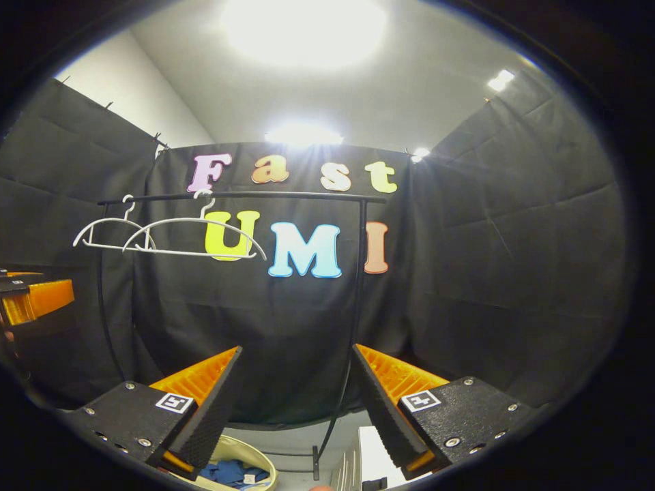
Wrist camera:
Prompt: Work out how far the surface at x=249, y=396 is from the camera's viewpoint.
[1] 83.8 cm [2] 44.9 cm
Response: [1]

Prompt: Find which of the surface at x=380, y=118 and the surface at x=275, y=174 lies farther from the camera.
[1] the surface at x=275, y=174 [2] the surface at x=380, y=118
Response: [2]

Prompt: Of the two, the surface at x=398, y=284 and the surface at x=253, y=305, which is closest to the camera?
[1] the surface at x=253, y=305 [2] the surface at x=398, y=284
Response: [1]

